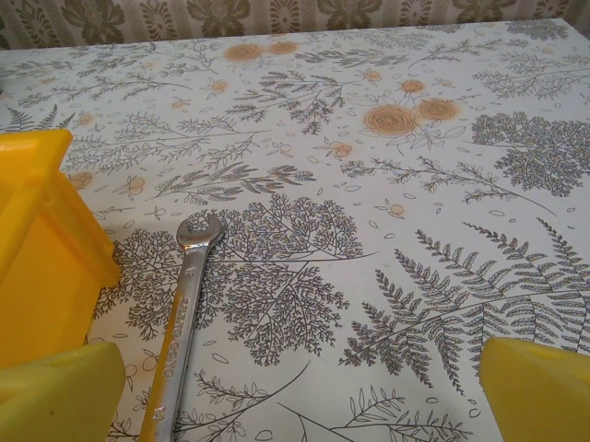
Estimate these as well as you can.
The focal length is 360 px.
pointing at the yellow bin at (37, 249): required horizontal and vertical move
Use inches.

3.9 to the left / 0.2 up

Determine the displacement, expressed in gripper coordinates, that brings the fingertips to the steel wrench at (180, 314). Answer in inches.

2.3 to the left / 1.8 down / 2.9 forward

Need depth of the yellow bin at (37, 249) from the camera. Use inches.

5.2

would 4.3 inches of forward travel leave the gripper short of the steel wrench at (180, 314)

No

